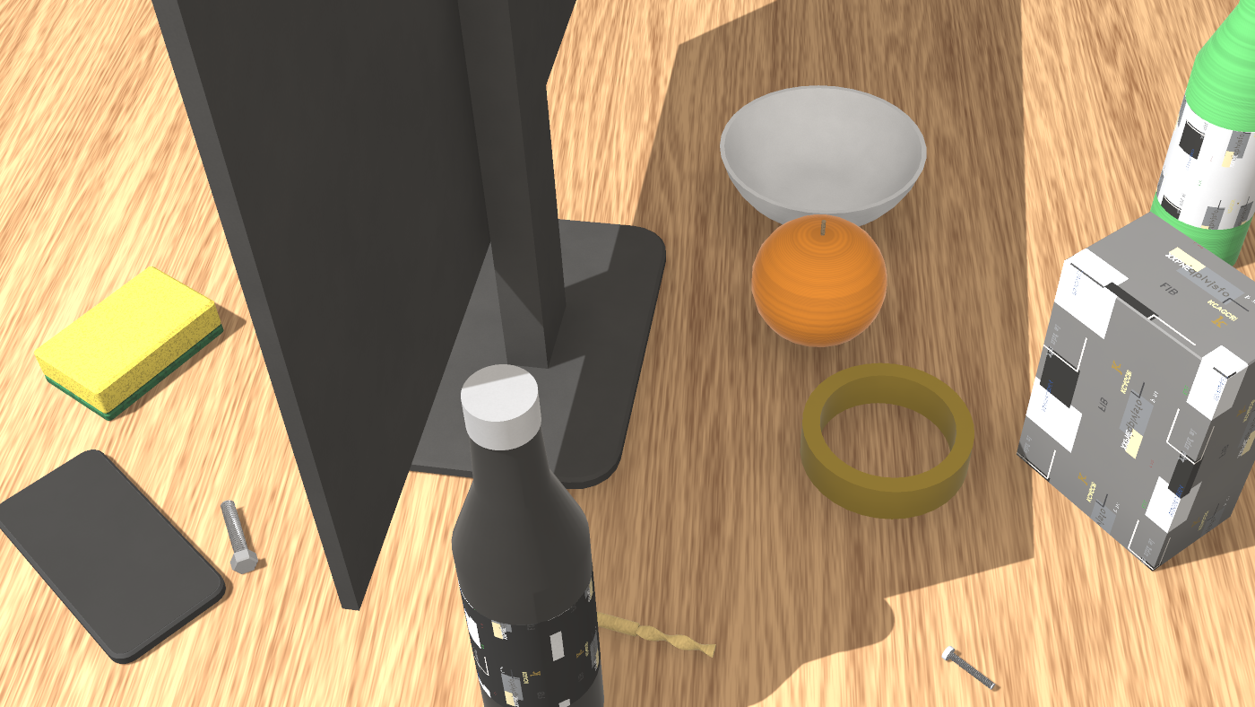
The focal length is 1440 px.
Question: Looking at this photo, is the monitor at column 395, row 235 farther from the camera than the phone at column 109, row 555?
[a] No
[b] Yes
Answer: [a]

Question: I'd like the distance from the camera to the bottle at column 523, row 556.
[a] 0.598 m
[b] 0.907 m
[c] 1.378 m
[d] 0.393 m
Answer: [a]

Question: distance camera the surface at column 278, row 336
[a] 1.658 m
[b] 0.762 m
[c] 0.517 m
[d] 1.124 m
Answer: [c]

